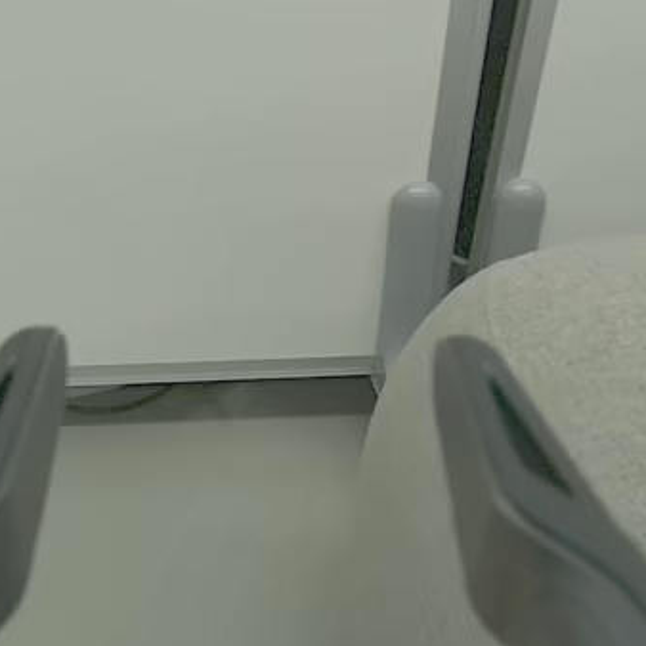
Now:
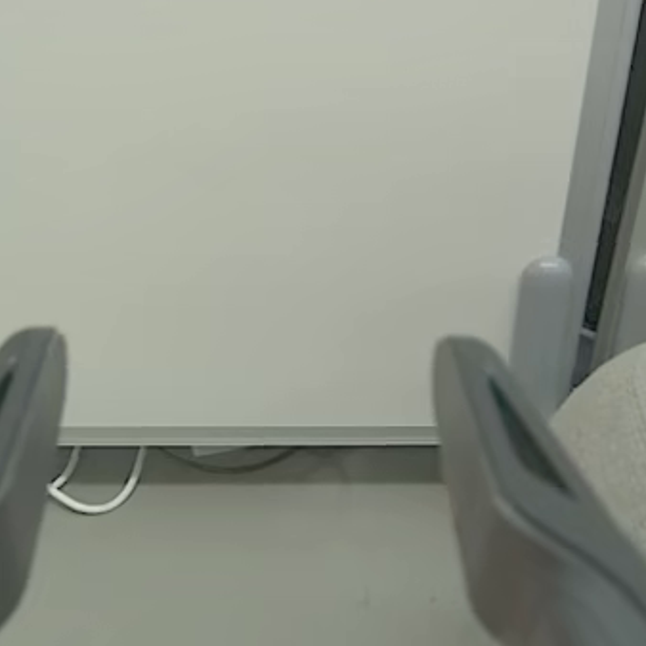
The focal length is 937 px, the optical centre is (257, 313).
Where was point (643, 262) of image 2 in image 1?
[511, 187]
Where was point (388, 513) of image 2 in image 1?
[266, 447]
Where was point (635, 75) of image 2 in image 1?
out of view
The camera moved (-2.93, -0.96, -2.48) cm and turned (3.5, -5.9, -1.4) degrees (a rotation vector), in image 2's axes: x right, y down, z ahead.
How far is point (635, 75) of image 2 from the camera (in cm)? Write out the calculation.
Match in image 1: out of view, so can't triangulate
Estimated depth ≈ 65.3 cm
